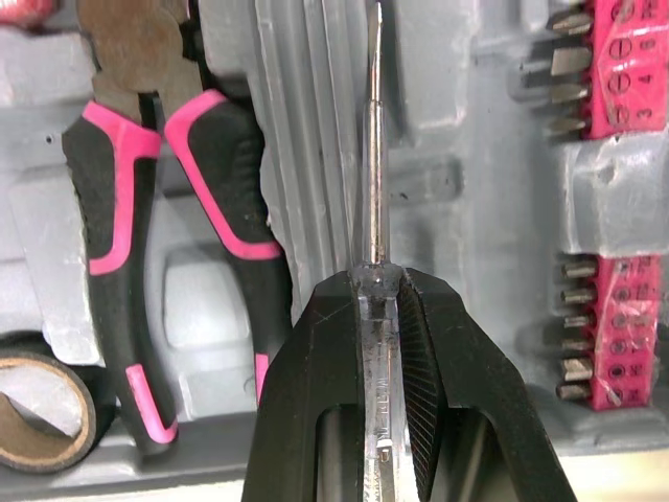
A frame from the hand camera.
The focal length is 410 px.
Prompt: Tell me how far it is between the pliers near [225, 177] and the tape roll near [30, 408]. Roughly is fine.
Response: 10 cm

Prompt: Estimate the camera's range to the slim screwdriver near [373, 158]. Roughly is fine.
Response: 10 cm

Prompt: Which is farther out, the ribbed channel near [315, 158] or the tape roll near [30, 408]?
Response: the tape roll

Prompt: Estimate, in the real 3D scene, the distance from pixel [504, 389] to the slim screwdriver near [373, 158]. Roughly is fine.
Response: 6 cm

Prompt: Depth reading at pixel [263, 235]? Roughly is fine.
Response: 11 cm

